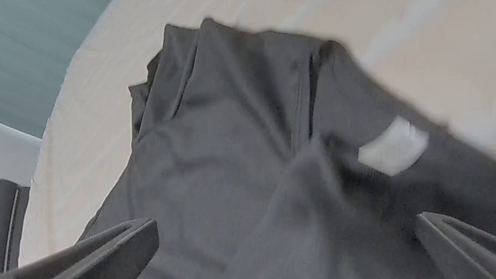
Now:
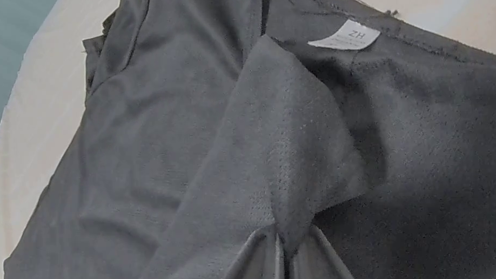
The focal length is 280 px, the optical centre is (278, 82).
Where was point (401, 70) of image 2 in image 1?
[445, 187]
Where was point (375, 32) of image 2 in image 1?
[424, 139]
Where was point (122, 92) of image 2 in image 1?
[169, 146]
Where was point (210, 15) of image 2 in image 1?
[258, 90]
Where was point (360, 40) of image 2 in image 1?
[408, 153]
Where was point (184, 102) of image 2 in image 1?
[233, 175]
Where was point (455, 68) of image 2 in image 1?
out of view
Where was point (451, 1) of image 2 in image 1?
out of view
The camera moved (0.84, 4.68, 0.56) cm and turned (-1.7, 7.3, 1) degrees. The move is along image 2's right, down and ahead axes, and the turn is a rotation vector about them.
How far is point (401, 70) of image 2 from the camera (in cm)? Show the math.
Same point in image 1: (445, 187)
Lens distortion: too large to triangulate
Estimated depth ≈ 11.4 cm
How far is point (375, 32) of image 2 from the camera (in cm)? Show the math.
Same point in image 1: (424, 139)
Lens distortion: too large to triangulate
Estimated depth ≈ 12.9 cm
